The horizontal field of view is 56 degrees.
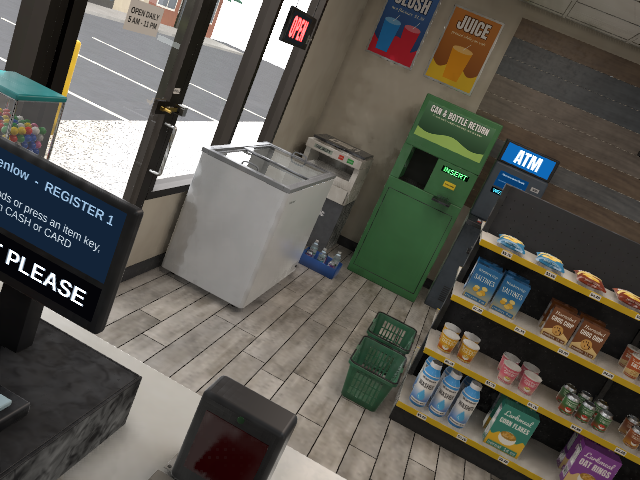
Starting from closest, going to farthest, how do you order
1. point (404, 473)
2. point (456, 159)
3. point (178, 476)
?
point (178, 476), point (404, 473), point (456, 159)

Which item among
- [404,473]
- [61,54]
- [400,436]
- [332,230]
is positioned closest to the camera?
[61,54]

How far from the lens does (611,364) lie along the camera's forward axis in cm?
319.6

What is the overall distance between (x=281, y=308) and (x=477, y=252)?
1.419 m

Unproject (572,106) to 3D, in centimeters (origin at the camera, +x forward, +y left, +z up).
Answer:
(526.2, -221.6, 117.2)

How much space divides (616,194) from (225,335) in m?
3.771

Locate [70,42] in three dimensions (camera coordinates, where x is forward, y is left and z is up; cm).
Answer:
(223.0, 92.8, 73.5)

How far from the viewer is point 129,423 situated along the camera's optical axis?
1134mm

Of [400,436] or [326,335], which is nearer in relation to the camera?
[400,436]

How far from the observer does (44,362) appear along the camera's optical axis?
102.4 cm

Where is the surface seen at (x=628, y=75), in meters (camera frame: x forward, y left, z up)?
(5.100, -2.624, 1.399)

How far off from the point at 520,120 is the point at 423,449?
10.952 ft

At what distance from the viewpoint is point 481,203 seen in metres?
5.268

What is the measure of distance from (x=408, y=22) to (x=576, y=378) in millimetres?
3545

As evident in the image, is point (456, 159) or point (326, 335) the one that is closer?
point (326, 335)

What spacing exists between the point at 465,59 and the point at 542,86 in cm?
71.8

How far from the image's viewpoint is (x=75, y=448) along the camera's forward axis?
3.155 ft

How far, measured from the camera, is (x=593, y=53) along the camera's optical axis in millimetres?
5142

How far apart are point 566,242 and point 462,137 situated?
74.81 inches

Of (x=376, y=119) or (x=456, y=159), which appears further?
(x=376, y=119)

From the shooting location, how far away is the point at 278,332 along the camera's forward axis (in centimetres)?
379.1

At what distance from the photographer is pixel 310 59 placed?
4864 millimetres

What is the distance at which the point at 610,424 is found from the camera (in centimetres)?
332.4
